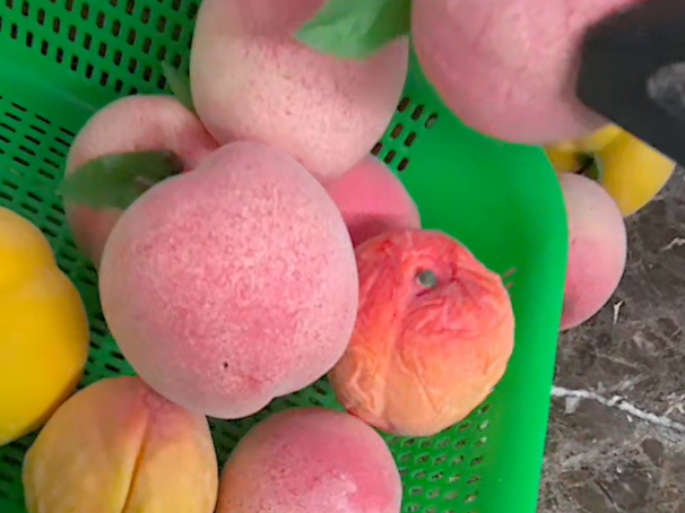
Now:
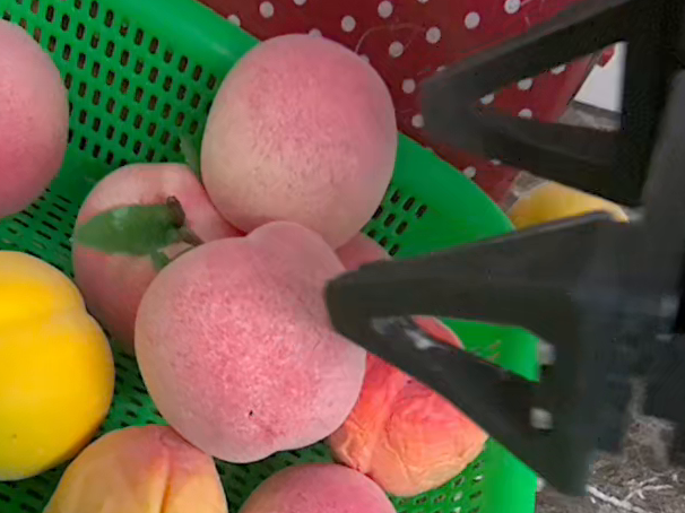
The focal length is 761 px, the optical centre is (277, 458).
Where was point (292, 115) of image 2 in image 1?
[287, 20]
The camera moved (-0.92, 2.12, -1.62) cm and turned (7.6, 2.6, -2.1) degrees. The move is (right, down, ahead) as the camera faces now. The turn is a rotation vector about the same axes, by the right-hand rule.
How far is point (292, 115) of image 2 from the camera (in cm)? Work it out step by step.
In image 1: (287, 20)
Lens distortion: small, but non-square pixels can throw off triangulation
Estimated depth ~ 28.0 cm
